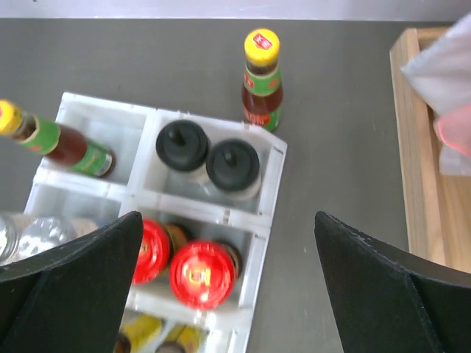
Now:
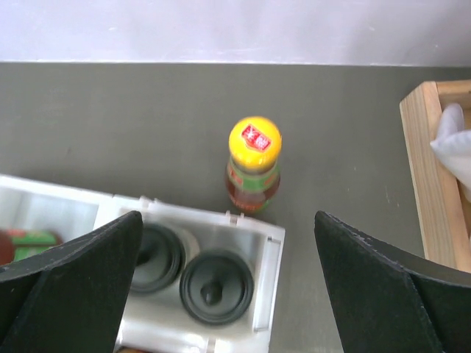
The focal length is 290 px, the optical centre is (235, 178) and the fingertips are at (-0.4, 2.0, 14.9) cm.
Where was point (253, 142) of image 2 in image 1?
[260, 43]
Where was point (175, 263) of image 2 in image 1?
[203, 148]
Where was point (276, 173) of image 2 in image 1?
[278, 80]
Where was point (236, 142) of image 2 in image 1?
[249, 44]
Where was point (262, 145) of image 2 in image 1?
[266, 46]
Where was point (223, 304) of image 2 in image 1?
[237, 170]
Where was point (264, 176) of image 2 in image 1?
[268, 76]
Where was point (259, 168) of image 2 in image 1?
[264, 65]
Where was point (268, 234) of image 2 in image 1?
[273, 143]
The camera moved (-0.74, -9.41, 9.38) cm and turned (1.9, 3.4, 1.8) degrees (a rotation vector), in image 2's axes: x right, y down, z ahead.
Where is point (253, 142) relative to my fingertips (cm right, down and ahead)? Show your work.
Same point in image 1: (260, 43)
Lens distortion: small
With the camera's turn undone = (260, 43) rotated by (-1.9, -3.4, -1.8) degrees = (238, 54)
Disparity in y = 54 − 142 = -88 px
Pixels from centre = 54 − 178 = -124 px
Depth = (focal length × move down − pixels from centre × move ahead) / disparity = (290 × (-9.41) − (-124) × 9.38) / (-88) = (-2728.9 − (-1163.12)) / (-88) = -1565.78 / (-88) = 17.8 cm
Right of the camera = (x − centre x) × depth / focal length = (253 − 235) × 17.8 / 290 = 1.1 cm
Down from the camera = (y − centre y) × depth / focal length = (142 − 178) × 17.8 / 290 = -2.2 cm
From the fingertips = (right, down, depth) − fingertips = (1.1, -2.2, 17.8) − (-0.4, 2.0, 14.9) = (1.5, -4.2, 2.9) cm
Between the fingers? no
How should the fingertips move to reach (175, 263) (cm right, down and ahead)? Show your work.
Same point in image 1: (203, 148)
Lens distortion: small
With the camera's turn undone = (203, 148) rotated by (-1.9, -3.4, -1.8) degrees = (185, 159)
Disparity in y = 159 − 263 = -104 px
Pixels from centre = 159 − 178 = -19 px
Depth = (focal length × move down − pixels from centre × move ahead) / disparity = (290 × (-9.41) − (-19) × 9.38) / (-104) = (-2728.9 − (-178.22)) / (-104) = -2550.68 / (-104) = 24.5 cm
Right of the camera = (x − centre x) × depth / focal length = (175 − 235) × 24.5 / 290 = -5.1 cm
Down from the camera = (y − centre y) × depth / focal length = (263 − 178) × 24.5 / 290 = 7.2 cm
From the fingertips = (right, down, depth) − fingertips = (-5.1, 7.2, 24.5) − (-0.4, 2.0, 14.9) = (-4.7, 5.2, 9.6) cm
Between the fingers? no
